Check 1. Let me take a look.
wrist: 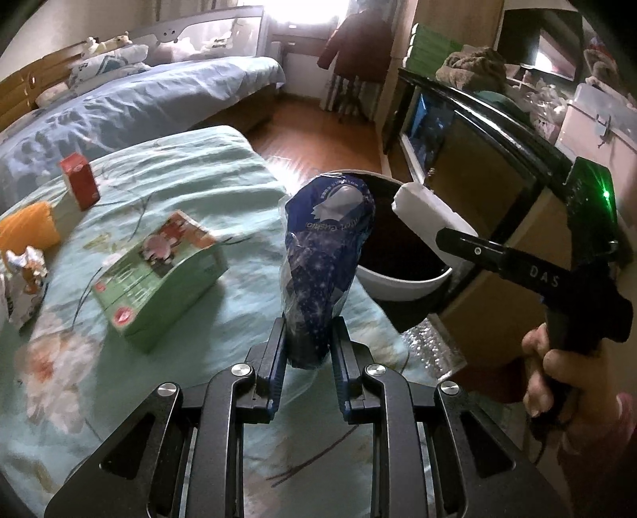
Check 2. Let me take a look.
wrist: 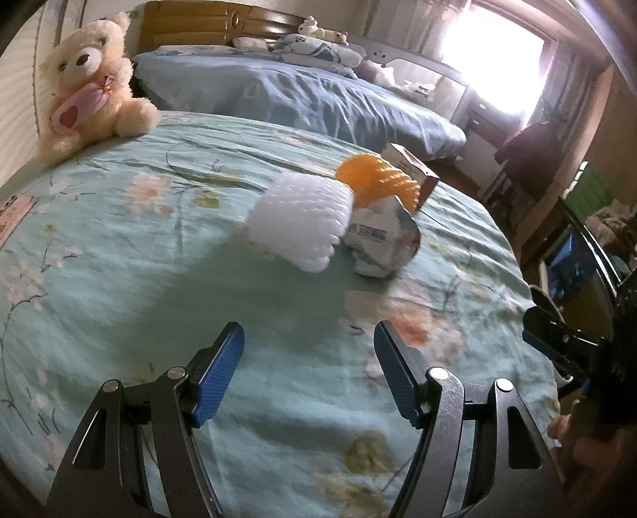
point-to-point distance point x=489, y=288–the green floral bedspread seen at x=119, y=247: 35.5cm.
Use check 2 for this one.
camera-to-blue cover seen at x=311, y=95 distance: 43.8cm.
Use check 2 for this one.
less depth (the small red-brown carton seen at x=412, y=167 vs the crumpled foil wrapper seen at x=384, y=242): The crumpled foil wrapper.
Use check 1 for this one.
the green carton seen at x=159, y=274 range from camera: 12.8cm.
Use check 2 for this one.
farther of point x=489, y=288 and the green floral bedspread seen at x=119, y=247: Point x=489, y=288.
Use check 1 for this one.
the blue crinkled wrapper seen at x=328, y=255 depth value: 10.2cm.
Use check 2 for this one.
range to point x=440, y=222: 28.1cm.
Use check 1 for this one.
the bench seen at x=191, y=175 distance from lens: 23.6cm.
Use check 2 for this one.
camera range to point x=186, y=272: 14.6cm.
